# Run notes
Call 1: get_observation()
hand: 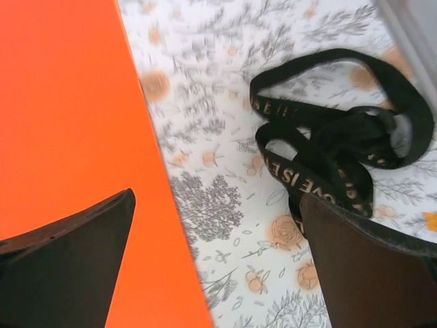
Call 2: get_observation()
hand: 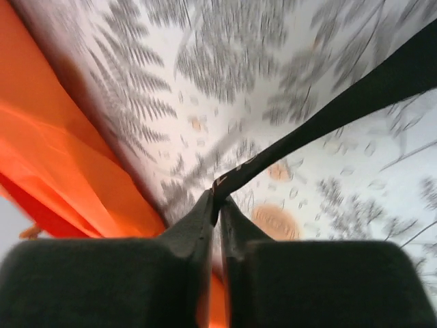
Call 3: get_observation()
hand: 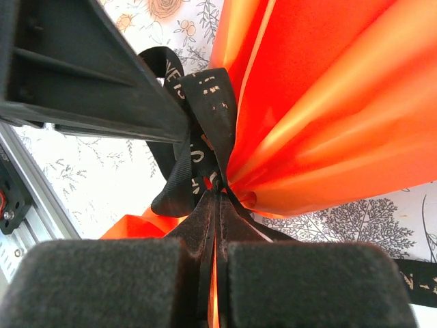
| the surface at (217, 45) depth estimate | 0.158 metres |
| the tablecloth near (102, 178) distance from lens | 0.289 metres |
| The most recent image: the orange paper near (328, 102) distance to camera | 0.119 metres |
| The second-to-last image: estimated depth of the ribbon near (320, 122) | 0.133 metres |
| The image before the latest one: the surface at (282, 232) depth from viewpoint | 0.199 metres |
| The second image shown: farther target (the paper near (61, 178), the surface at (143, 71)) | the paper near (61, 178) |
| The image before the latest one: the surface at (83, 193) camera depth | 0.239 metres |
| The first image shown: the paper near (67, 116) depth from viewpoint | 0.291 metres |
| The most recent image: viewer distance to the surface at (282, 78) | 0.191 metres |
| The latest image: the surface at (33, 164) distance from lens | 0.346 metres |
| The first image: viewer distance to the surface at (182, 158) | 0.263 metres |
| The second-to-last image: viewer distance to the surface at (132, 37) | 0.183 metres |
